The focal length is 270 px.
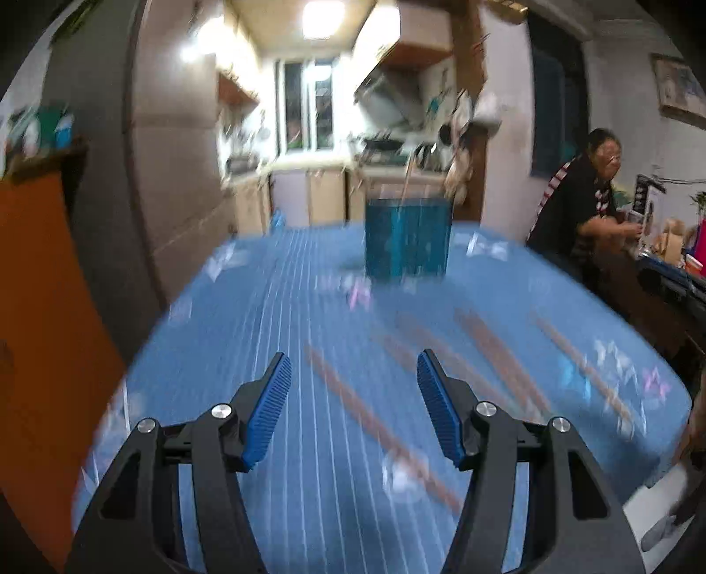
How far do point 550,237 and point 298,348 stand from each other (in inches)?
47.21

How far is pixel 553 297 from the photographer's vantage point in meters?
0.383

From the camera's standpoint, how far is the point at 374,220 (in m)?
0.397

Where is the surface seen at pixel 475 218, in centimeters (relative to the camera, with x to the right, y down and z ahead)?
(68.9, -41.8, 140.6)

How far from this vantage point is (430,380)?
94mm

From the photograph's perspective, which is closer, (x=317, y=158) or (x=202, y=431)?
(x=202, y=431)

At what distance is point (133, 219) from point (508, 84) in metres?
1.801

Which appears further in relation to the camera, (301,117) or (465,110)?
(301,117)

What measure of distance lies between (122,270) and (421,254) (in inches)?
31.88

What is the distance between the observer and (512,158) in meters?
1.219

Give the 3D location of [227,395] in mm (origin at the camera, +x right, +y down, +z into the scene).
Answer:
(-129, 105, 240)

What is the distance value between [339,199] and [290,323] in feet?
8.968

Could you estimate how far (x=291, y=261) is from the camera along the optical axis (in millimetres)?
525

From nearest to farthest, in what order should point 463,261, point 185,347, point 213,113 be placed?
point 185,347
point 463,261
point 213,113

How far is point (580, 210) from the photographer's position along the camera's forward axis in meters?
0.759

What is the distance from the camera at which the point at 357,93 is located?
2.489m

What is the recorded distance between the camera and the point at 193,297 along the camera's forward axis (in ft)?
1.354

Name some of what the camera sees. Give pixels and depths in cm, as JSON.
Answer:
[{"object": "table", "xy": [274, 283], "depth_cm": 44.7}]
